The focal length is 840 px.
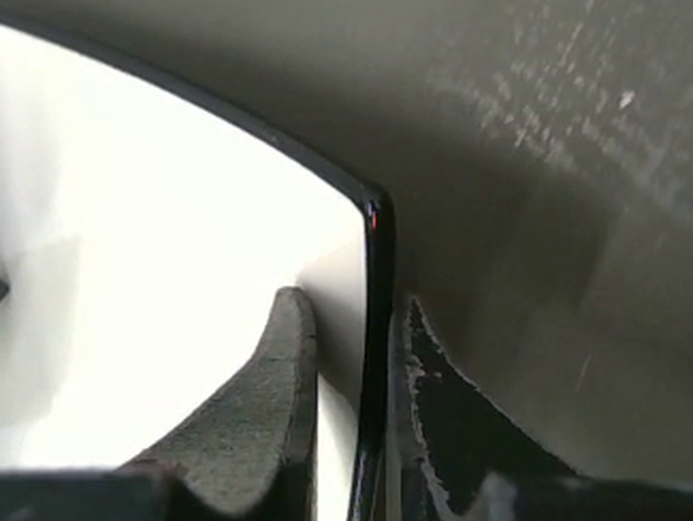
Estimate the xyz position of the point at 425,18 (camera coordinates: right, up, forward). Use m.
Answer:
(0.015, 0.046, 0.155)

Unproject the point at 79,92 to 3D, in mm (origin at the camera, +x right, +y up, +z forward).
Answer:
(-65, 41, 205)

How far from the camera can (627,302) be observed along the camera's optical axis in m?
0.138

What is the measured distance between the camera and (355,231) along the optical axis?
0.147m

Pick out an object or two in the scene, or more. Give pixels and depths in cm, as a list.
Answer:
- white plate (67, 188): 21.4 cm

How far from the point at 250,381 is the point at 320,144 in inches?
3.29

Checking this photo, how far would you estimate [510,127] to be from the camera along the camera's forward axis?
5.80 inches

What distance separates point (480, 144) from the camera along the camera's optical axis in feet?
0.497

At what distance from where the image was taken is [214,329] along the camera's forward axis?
187mm

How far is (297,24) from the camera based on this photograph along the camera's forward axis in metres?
0.176

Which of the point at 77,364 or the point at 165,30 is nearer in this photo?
the point at 165,30

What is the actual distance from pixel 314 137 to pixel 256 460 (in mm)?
107

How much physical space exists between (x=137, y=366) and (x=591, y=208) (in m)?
0.120

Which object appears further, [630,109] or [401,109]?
[401,109]

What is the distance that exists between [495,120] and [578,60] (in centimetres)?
1.9

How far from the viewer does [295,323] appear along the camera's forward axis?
0.409ft

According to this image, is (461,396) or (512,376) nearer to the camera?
(461,396)

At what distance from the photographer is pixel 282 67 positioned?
18.0cm
